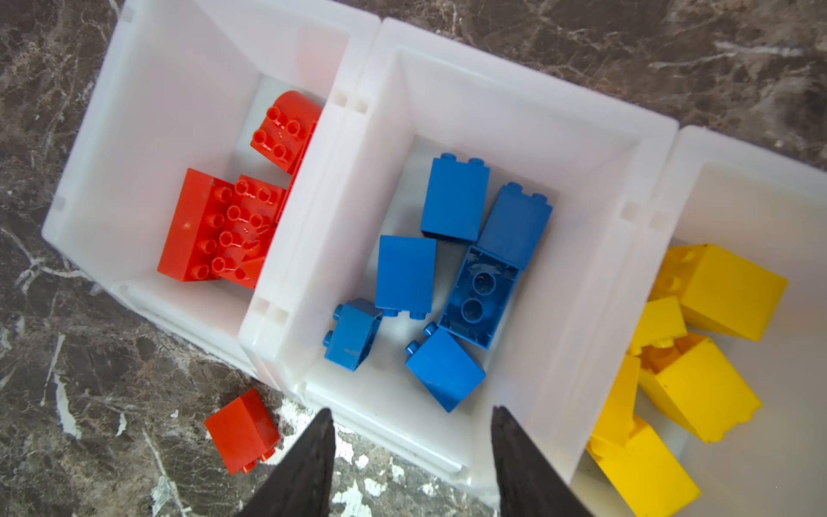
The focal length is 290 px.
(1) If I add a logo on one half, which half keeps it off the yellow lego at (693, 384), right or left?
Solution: left
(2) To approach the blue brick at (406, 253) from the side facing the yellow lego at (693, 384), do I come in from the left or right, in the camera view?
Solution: right
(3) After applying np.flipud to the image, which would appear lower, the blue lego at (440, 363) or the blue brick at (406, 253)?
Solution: the blue brick
